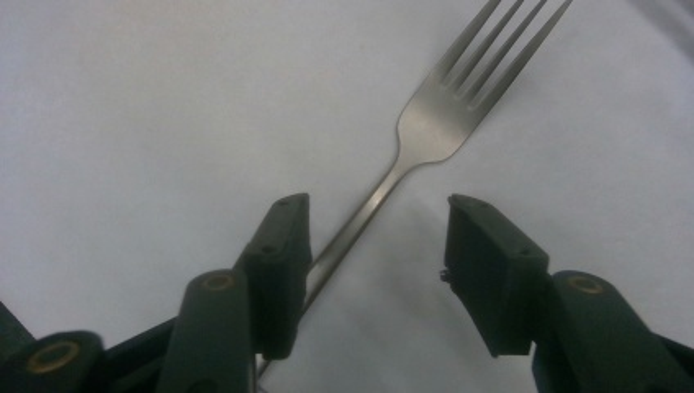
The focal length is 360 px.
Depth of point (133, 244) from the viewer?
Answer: It's 12.7cm away.
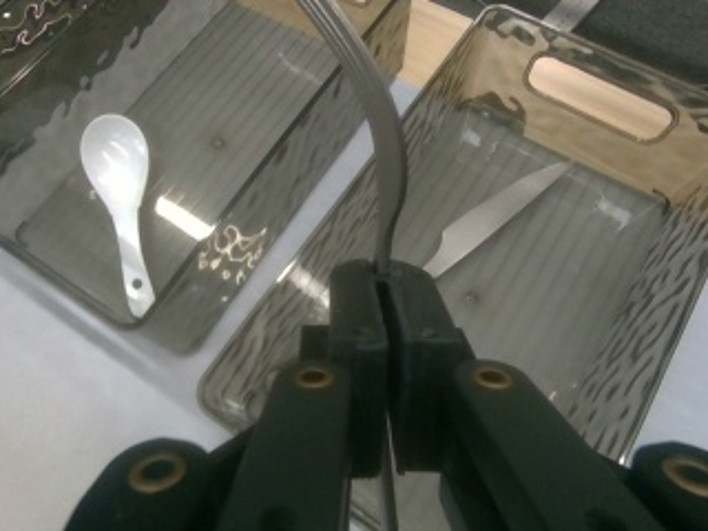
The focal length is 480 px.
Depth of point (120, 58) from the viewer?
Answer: It's 30.9cm away.
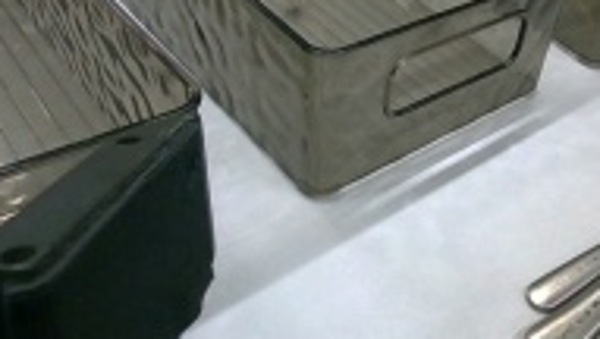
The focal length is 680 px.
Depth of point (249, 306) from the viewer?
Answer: It's 25.9cm away.
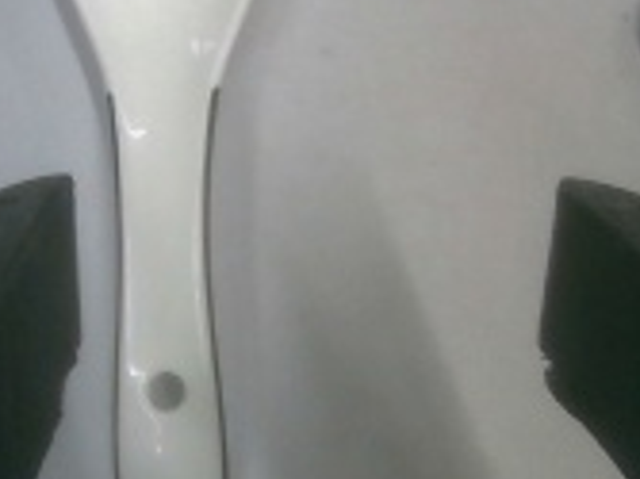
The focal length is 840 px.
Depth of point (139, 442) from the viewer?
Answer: It's 12.9cm away.
